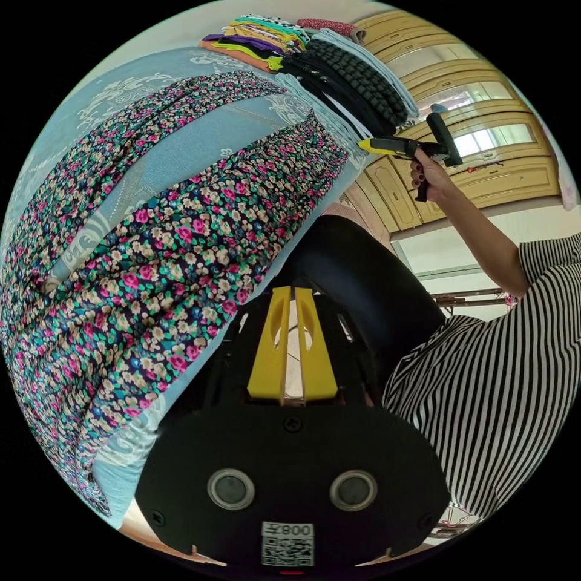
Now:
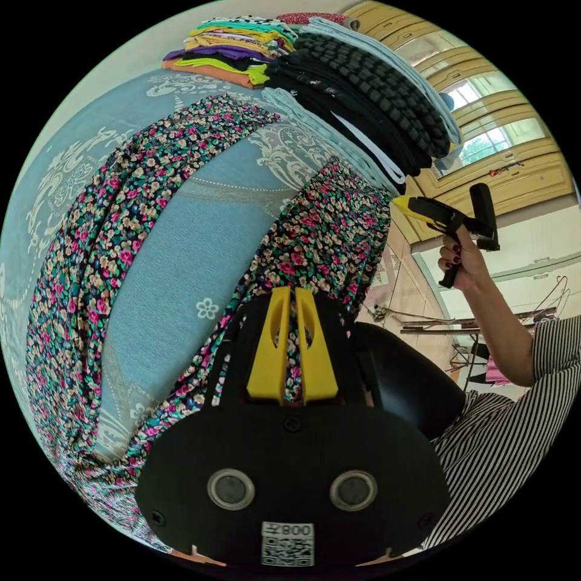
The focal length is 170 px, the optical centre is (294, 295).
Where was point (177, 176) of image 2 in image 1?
[220, 100]
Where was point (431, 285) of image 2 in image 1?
hidden
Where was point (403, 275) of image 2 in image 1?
hidden
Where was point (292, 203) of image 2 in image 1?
[288, 128]
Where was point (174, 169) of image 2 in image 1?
[218, 97]
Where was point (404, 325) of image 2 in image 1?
hidden
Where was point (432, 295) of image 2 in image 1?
hidden
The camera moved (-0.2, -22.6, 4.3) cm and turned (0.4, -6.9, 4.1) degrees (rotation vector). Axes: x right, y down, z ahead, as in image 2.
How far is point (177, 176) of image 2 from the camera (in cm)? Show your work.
Match in image 1: (220, 100)
Lens distortion: too large to triangulate
Estimated depth ≈ 15.7 cm
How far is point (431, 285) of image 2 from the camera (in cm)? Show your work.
Match in image 1: hidden, so can't triangulate
Estimated depth ≈ 155.4 cm
